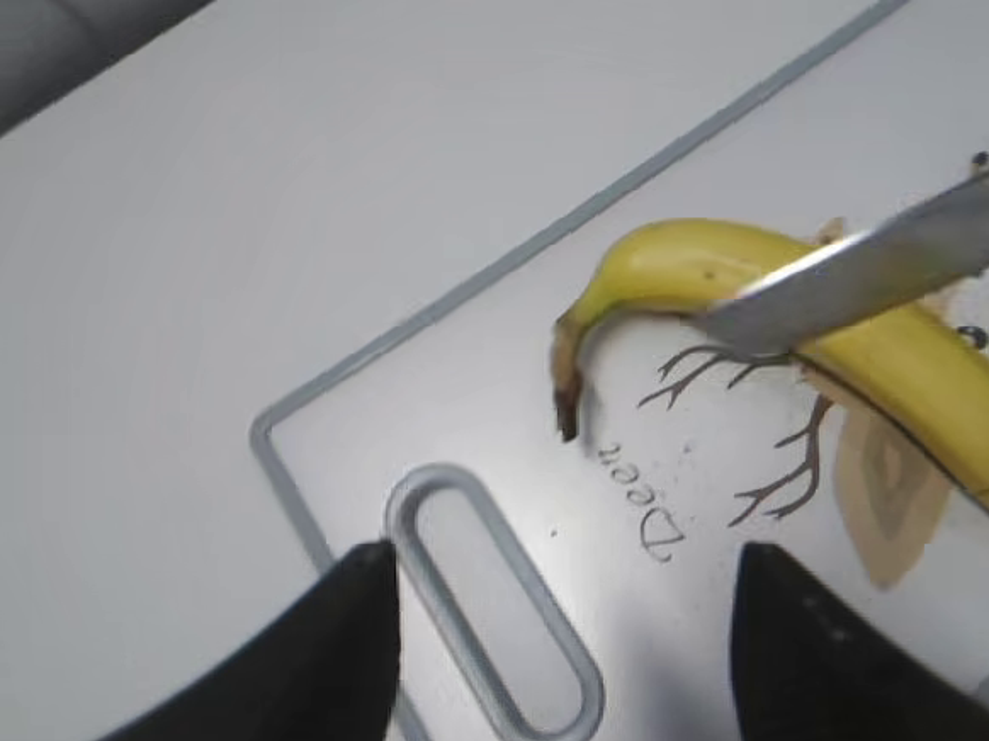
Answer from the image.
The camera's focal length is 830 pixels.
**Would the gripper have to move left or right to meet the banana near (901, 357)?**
right

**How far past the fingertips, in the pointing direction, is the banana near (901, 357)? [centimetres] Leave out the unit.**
15.5

